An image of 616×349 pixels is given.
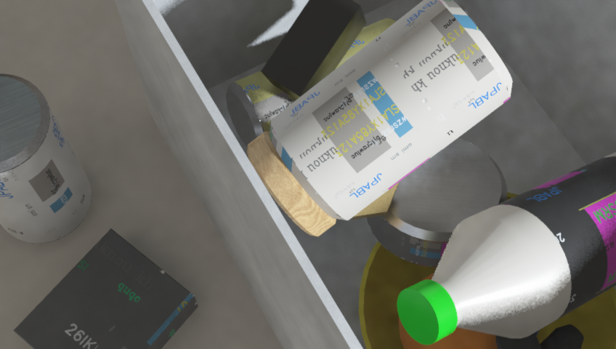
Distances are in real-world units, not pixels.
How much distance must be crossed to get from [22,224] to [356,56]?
254 mm

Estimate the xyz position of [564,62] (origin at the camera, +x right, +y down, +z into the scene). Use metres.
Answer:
(0.175, -0.077, 0.578)

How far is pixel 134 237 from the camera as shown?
58.8 cm

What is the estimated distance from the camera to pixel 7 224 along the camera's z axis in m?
0.553

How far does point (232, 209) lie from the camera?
46.1cm

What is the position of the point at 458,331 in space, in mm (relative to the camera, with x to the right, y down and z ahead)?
(86, 90, 485)

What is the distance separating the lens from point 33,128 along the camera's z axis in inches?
19.10

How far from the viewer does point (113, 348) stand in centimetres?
52.9

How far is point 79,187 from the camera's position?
0.564 meters

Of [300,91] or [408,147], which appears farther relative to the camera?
[300,91]

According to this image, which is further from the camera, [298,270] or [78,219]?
[78,219]

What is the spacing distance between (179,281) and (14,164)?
14.7 cm

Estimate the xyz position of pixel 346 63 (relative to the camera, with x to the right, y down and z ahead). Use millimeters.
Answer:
(20, -57, 438)

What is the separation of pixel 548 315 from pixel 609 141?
187mm

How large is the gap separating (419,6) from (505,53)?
23.2 centimetres

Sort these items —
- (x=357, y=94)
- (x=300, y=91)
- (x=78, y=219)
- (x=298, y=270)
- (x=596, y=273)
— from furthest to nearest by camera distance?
(x=78, y=219), (x=300, y=91), (x=596, y=273), (x=357, y=94), (x=298, y=270)

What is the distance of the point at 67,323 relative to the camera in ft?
1.754

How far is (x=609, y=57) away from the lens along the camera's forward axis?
0.531 meters

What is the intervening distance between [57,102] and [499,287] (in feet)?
1.202

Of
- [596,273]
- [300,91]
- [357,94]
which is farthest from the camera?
[300,91]

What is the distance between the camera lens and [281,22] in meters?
0.611

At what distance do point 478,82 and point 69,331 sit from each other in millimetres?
298
